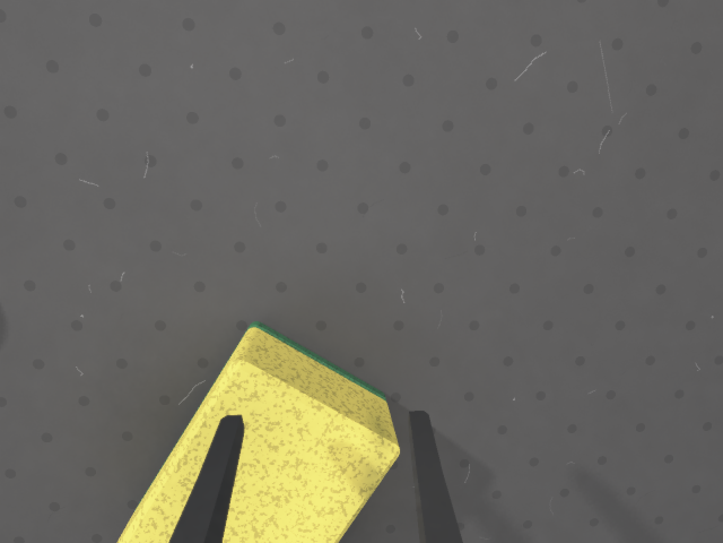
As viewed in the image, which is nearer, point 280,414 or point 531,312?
point 280,414

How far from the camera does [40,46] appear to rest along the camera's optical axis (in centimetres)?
15.5

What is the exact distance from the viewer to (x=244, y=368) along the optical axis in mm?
140

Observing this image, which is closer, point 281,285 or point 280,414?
point 280,414

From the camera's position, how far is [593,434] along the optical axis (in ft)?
0.648

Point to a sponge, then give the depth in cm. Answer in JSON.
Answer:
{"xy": [287, 448], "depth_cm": 14.5}

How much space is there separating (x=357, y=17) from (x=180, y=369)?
0.136 m

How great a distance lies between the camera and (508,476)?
0.198m

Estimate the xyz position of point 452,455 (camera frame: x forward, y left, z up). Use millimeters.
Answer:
(195, -36, -72)

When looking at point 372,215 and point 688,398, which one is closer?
point 372,215

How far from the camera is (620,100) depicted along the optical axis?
0.564ft

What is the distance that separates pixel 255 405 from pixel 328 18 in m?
0.123

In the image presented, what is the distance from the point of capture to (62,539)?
18.9 cm

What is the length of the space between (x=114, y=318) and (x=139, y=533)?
7.0cm

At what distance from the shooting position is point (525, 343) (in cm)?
18.7

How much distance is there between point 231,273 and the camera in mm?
174

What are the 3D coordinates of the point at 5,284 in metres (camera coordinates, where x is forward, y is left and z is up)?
(0.169, 0.122, -0.004)

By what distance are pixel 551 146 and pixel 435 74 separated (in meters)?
0.048
